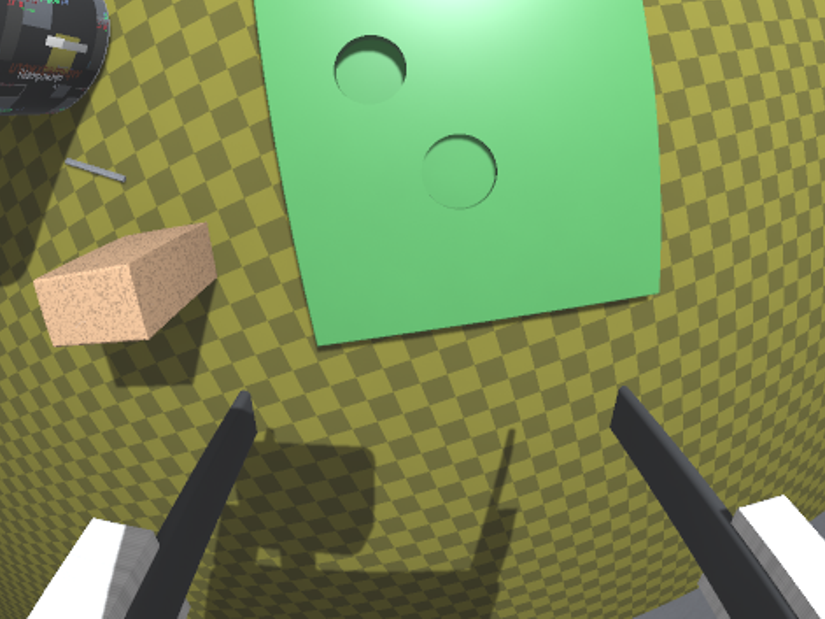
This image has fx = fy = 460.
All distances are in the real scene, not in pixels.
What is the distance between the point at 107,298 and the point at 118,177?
around 8.2 cm
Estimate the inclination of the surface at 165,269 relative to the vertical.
around 0 deg
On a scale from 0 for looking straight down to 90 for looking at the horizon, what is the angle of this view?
around 21 deg
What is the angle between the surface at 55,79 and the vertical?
around 0 deg
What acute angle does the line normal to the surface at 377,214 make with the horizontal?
around 90 deg
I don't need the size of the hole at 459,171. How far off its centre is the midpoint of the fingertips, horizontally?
around 6.1 cm
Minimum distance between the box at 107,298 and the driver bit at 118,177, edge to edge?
around 2.5 cm
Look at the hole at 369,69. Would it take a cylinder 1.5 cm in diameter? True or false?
true
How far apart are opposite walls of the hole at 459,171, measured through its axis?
around 3.0 cm
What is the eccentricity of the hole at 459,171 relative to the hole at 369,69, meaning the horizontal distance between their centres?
around 5.3 cm
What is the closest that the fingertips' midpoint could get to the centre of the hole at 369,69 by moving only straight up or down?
around 10.2 cm
